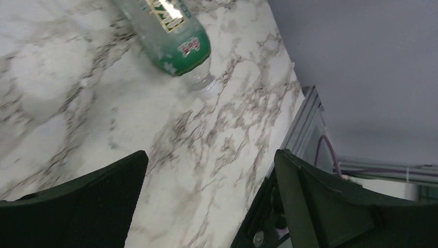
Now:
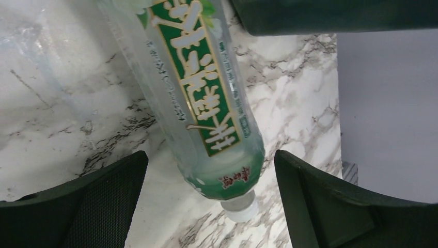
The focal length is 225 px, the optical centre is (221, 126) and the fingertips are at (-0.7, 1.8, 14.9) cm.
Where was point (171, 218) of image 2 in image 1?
[162, 109]
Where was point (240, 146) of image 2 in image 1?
[186, 24]
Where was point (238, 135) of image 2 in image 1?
[183, 17]
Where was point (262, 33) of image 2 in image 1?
out of view
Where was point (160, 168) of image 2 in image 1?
[144, 71]
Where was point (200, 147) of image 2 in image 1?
[160, 27]
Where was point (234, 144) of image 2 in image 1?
[181, 23]
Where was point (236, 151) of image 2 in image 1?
[185, 27]
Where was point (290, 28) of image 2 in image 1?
out of view
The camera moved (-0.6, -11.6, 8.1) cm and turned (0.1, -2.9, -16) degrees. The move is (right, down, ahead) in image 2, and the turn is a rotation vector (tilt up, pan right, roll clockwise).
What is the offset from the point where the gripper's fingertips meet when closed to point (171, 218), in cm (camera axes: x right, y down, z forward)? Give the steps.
Match in image 1: (162, 109)
Lens distortion: small
With the camera's turn undone = (162, 109) rotated by (-0.1, 2.9, 16) degrees = (181, 96)
Shift in y = 96 − 218 = -122 px
Pixels from centre = 96 − 126 = -30 px
Depth = (focal length × move down − pixels from centre × move ahead) / shift = (225 × (-11.6) − (-30) × 8.1) / (-122) = (-2610 − (-243)) / (-122) = -2367 / (-122) = 19.4 cm
Right of the camera = (x − centre x) × depth / focal length = (171 − 221) × 19.4 / 225 = -4.3 cm
Down from the camera = (y − centre y) × depth / focal length = (218 − 126) × 19.4 / 225 = 7.9 cm
Offset = (right, down, depth) − fingertips = (-4.3, 7.9, 19.4) − (-0.7, 1.8, 14.9) = (-3.6, 6.1, 4.5) cm
Between the fingers? no
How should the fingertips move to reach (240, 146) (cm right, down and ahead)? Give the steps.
Match in image 1: (186, 24)
Lens distortion: small
With the camera's turn undone = (186, 24) rotated by (-0.1, 2.9, 16) degrees = (227, 21)
Shift in y = 21 − 146 = -125 px
Pixels from centre = 21 − 126 = -105 px
Depth = (focal length × move down − pixels from centre × move ahead) / shift = (225 × (-11.6) − (-105) × 8.1) / (-125) = (-2610 − (-850.5)) / (-125) = -1759.5 / (-125) = 14.1 cm
Right of the camera = (x − centre x) × depth / focal length = (240 − 221) × 14.1 / 225 = 1.2 cm
Down from the camera = (y − centre y) × depth / focal length = (146 − 126) × 14.1 / 225 = 1.3 cm
Offset = (right, down, depth) − fingertips = (1.2, 1.3, 14.1) − (-0.7, 1.8, 14.9) = (1.9, -0.5, -0.8) cm
Between the fingers? maybe
